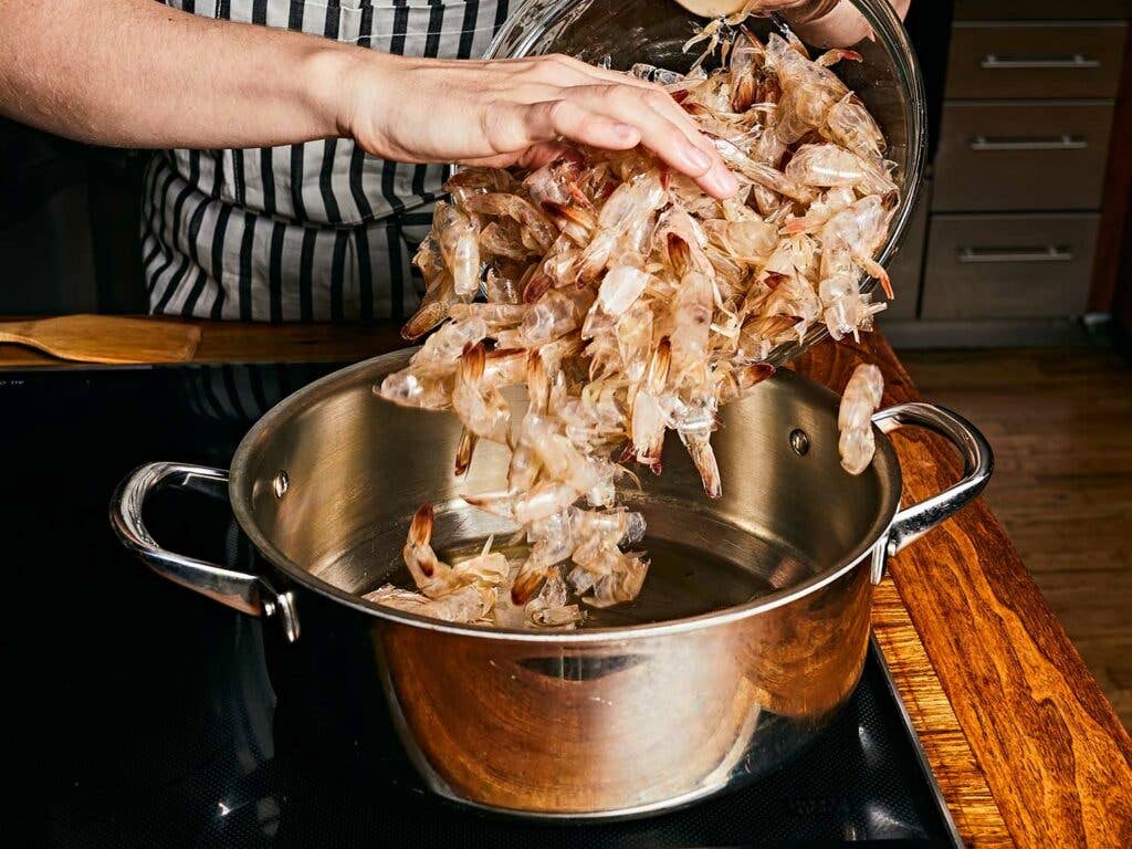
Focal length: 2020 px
- Need to know how long the pot rim is before moving on.
Options: 48.6 cm | 24.9 cm
- 24.9 cm
- how far away is the stainless steel pot from the camera in this shot
Options: 143.9 cm | 528.4 cm | 75.1 cm | 275.7 cm
- 75.1 cm
